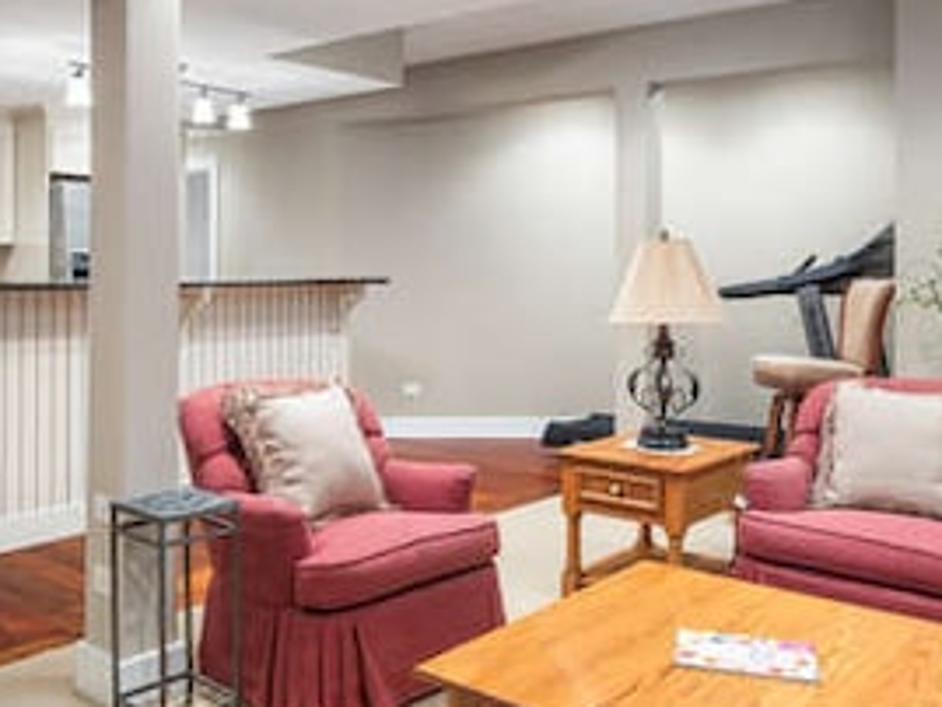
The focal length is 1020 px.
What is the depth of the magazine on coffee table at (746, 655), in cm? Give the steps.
Edges: (673, 646), (819, 664)
Actual size ≈ 30.7 cm
Size in the image = √((819 − 673)² + (664 − 646)²) = 147 px
Depth = focal length × actual size ÷ size in the image = 1020 × 30.7 ÷ 147 = 213.0 cm
